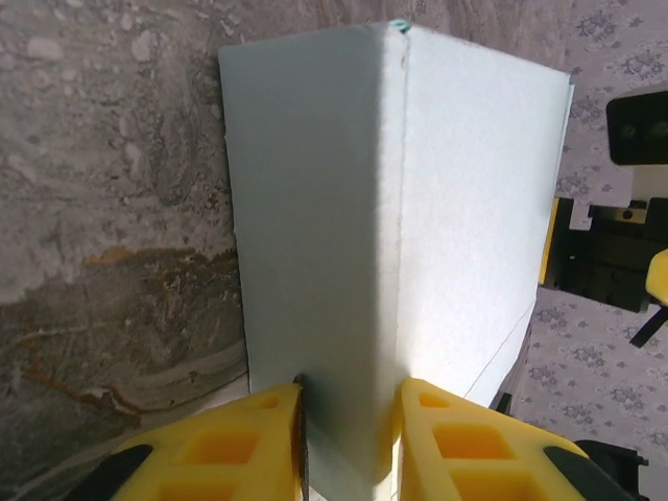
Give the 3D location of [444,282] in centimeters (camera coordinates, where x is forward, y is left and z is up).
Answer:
(9.5, -2.4, -0.7)

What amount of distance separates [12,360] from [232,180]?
50mm

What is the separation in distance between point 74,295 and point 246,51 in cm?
5.3

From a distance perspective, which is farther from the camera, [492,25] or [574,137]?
[574,137]

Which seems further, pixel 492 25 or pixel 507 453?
pixel 492 25

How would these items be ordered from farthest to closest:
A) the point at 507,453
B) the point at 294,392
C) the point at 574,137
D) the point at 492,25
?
the point at 574,137, the point at 492,25, the point at 294,392, the point at 507,453

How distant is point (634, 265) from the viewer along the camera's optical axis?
0.796ft

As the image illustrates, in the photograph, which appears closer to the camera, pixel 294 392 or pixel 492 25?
pixel 294 392

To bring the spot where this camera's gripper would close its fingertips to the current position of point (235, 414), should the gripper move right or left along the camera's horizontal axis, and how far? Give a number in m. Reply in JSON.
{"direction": "left", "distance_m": 0.020}

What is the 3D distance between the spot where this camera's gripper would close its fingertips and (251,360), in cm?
2.7

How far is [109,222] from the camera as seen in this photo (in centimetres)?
7.0

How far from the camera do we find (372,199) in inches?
2.55

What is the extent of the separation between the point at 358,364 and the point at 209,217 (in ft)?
0.145

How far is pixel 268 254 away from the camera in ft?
0.283

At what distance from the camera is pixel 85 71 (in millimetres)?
63

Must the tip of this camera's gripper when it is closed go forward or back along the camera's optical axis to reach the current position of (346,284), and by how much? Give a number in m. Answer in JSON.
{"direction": "back", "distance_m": 0.020}

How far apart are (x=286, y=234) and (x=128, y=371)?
0.130 ft

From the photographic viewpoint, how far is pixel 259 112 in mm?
77

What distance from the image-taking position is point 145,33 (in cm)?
7.0

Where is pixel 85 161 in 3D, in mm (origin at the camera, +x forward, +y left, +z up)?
(65, 41, 14)

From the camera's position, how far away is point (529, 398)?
2.519 ft

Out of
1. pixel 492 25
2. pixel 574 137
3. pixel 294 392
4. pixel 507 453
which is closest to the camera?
pixel 507 453

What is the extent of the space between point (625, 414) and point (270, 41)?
2.766 feet

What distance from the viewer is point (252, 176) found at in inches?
3.30

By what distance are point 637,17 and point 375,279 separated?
0.724 metres

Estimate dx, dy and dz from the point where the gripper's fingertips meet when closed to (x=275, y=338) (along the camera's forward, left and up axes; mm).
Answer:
(0, 16, 15)

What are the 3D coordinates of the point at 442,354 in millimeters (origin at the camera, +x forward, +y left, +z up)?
(106, -27, -27)
